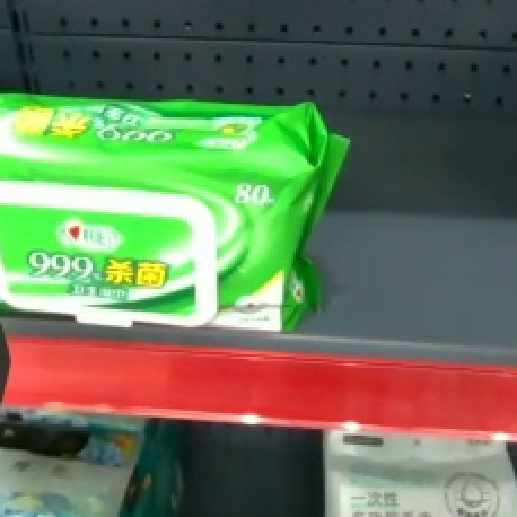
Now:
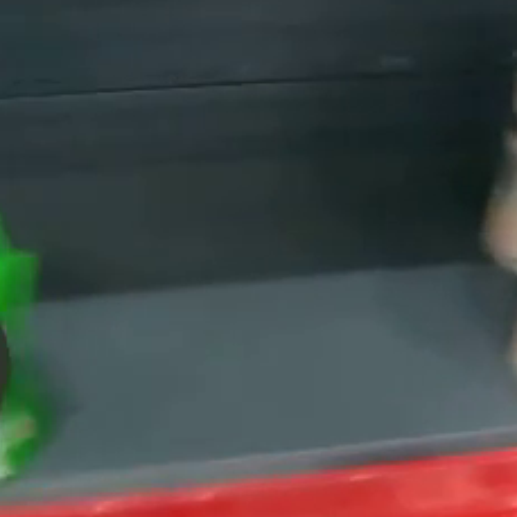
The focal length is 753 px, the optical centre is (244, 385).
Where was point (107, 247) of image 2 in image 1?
[364, 176]
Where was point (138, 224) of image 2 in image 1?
[393, 162]
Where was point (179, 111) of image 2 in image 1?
[441, 69]
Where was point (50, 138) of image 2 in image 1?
[323, 82]
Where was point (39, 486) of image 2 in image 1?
[310, 340]
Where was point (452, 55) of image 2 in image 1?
out of view
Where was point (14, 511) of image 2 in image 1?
[288, 356]
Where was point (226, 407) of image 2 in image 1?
[468, 310]
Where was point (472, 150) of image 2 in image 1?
out of view
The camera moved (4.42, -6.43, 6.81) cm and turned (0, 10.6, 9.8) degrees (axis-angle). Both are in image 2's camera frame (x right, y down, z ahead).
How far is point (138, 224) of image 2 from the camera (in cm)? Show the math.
In image 1: (393, 162)
Lens distortion: small
Corrected for the turn = (393, 162) rotated by (0, -10.6, -9.8) degrees = (213, 155)
Shift in x = 213 − 138 = 75 px
Pixels from centre = 213 − 244 = -31 px
Depth = (focal length × move right − pixels from centre × move ahead) ÷ shift = (753 × 4.42 − (-31) × 6.81) ÷ 75 = (3328.26 − (-211.11)) ÷ 75 = 3539.37 ÷ 75 = 47.2 cm
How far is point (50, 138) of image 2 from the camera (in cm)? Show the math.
In image 1: (323, 82)
Lens distortion: small
Corrected for the turn = (323, 82) rotated by (0, -10.6, -9.8) degrees = (131, 84)
Shift in x = 131 − 50 = 81 px
Pixels from centre = 131 − 244 = -113 px
Depth = (focal length × move right − pixels from centre × move ahead) ÷ shift = (753 × 4.42 − (-113) × 6.81) ÷ 81 = (3328.26 − (-769.53)) ÷ 81 = 4097.79 ÷ 81 = 50.6 cm
